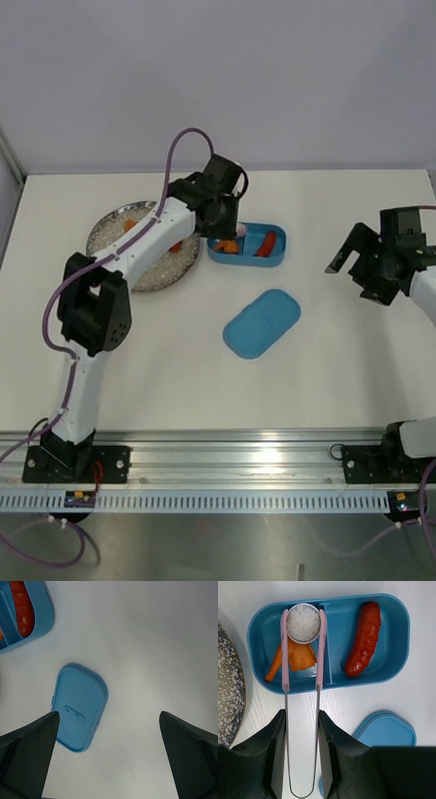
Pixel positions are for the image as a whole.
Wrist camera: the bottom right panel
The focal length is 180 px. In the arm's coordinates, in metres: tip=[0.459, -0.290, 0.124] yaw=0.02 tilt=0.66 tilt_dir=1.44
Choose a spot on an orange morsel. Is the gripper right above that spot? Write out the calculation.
Orange morsel: at (296, 659)
Spot straight below the gripper: (297, 692)
Offset right in the picture ≈ 0.000 m
Offset up in the picture ≈ 0.043 m
Picture right, in the arm's axes = (cos(yaw), sin(yaw)) = (cos(0.02), sin(0.02)) = (1.000, 0.020)
Picture up, in the arm's axes = (-sin(yaw), cos(yaw)) = (-0.020, 1.000)
Move = offset right * picture right + offset up * picture up = 0.000 * (1.000, 0.020) + 0.043 * (-0.020, 1.000) = (-0.001, 0.043) m
Goal = tip + move = (0.459, -0.290) + (-0.001, 0.043) = (0.458, -0.247) m
Distance to move = sqrt((-0.001)^2 + 0.043^2) = 0.043 m
Lined up (within 0.02 m)? 0.043 >= 0.02, so no
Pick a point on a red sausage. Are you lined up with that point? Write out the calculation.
Red sausage: at (363, 640)
Spot straight below the gripper: (297, 692)
Offset right in the picture ≈ 0.082 m
Offset up in the picture ≈ 0.067 m
Picture right, in the arm's axes = (cos(yaw), sin(yaw)) = (cos(0.02), sin(0.02)) = (1.000, 0.020)
Picture up, in the arm's axes = (-sin(yaw), cos(yaw)) = (-0.020, 1.000)
Move = offset right * picture right + offset up * picture up = 0.082 * (1.000, 0.020) + 0.067 * (-0.020, 1.000) = (0.081, 0.069) m
Goal = tip + move = (0.459, -0.290) + (0.081, 0.069) = (0.540, -0.221) m
Distance to move = sqrt(0.081^2 + 0.069^2) = 0.106 m
Lined up (within 0.02 m)? 0.106 >= 0.02, so no
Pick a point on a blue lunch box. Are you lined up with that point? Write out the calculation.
Blue lunch box: at (258, 635)
Spot straight below the gripper: (297, 692)
Offset right in the picture ≈ -0.049 m
Offset up in the picture ≈ 0.072 m
Picture right, in the arm's axes = (cos(yaw), sin(yaw)) = (cos(0.02), sin(0.02)) = (1.000, 0.020)
Picture up, in the arm's axes = (-sin(yaw), cos(yaw)) = (-0.020, 1.000)
Move = offset right * picture right + offset up * picture up = -0.049 * (1.000, 0.020) + 0.072 * (-0.020, 1.000) = (-0.050, 0.071) m
Goal = tip + move = (0.459, -0.290) + (-0.050, 0.071) = (0.409, -0.219) m
Distance to move = sqrt((-0.050)^2 + 0.071^2) = 0.087 m
Lined up (within 0.02 m)? 0.087 >= 0.02, so no
